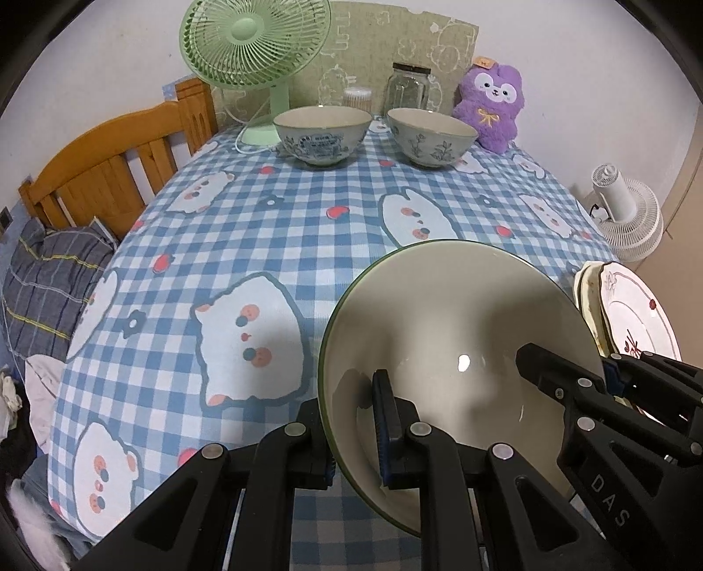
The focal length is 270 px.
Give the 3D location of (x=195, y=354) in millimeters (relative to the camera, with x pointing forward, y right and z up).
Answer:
(165, -112, -33)

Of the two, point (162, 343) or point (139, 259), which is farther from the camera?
point (139, 259)

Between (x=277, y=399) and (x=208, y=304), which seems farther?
(x=208, y=304)

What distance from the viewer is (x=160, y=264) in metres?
0.211

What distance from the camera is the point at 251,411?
147 millimetres

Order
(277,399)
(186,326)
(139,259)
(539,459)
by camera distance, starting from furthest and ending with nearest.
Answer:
(139,259), (186,326), (277,399), (539,459)

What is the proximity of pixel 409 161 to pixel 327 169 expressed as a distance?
12.2 centimetres

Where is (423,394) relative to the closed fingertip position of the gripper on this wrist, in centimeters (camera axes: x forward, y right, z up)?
(0.6, 3.7, -1.2)

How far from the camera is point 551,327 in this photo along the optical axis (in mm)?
112

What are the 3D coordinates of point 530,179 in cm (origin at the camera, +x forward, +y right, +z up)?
(37.3, 31.8, 23.0)

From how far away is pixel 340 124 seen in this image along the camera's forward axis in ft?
1.044

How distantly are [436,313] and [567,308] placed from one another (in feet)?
0.233

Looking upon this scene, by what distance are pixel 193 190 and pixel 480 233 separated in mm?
353

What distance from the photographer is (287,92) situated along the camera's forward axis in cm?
35.1

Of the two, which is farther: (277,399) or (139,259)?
(139,259)

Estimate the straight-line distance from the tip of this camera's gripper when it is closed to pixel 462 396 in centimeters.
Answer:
6.3

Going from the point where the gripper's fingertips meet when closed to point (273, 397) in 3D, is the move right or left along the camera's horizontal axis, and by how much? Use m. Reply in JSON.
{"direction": "left", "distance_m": 0.049}

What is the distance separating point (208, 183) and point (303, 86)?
335mm

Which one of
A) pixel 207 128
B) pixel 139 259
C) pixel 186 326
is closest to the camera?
pixel 186 326

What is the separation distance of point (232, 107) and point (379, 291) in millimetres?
610

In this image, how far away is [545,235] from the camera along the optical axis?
0.269 metres

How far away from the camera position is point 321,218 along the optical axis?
0.827 ft

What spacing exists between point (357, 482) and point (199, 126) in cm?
66.1

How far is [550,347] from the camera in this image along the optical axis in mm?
113

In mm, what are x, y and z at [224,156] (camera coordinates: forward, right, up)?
(347, -208, 242)

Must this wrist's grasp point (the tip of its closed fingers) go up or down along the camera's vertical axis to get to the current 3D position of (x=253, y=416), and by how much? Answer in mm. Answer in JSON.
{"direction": "down", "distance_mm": 31}

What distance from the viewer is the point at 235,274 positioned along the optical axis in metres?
0.207
